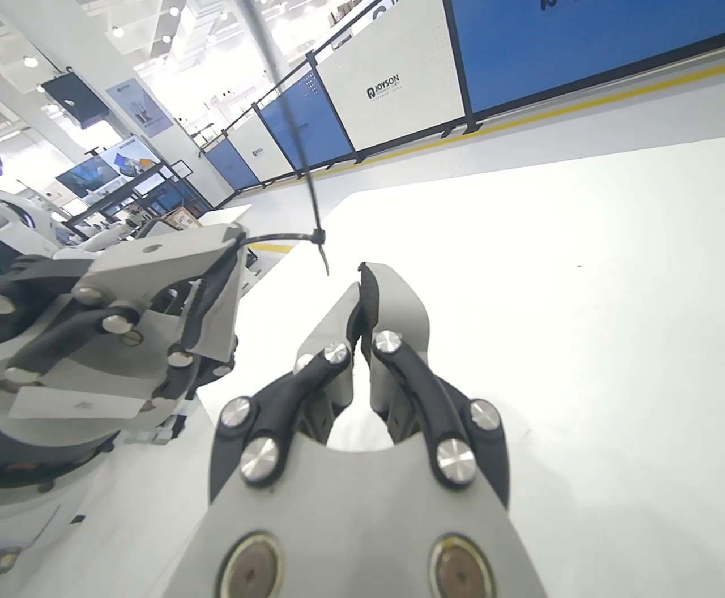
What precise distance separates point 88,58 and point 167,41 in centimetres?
137.2

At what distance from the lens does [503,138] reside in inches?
71.95

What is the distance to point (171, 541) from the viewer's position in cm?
106.0

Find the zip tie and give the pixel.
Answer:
[318,235]

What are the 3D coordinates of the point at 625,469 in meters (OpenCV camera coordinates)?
(0.154, 0.119, 0.159)

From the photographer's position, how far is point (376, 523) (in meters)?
0.049

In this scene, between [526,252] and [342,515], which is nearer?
[342,515]

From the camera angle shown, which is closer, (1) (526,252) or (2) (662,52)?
(1) (526,252)

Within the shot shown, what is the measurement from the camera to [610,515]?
149mm

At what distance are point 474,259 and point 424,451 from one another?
31.0 cm

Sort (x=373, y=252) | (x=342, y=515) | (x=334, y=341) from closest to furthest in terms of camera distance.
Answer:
1. (x=342, y=515)
2. (x=334, y=341)
3. (x=373, y=252)

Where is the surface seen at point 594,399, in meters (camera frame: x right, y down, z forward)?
(0.160, 0.089, 0.188)

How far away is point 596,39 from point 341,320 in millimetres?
2455

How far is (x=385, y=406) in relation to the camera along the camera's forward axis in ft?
0.297

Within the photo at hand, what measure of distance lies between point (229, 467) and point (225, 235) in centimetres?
7.7

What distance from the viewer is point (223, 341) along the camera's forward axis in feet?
0.340

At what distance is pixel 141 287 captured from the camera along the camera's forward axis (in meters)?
0.094

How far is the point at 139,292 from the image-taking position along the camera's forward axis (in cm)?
9.5
